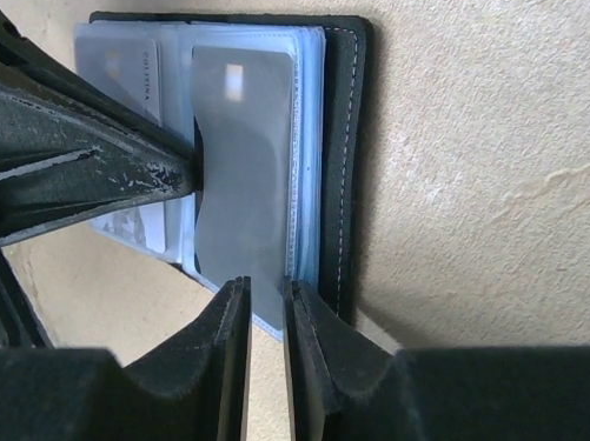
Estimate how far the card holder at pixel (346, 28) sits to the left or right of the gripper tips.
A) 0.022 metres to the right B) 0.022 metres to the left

A)

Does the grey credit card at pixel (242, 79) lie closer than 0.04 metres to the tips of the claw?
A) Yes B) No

B)

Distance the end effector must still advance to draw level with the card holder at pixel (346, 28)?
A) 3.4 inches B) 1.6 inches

B)

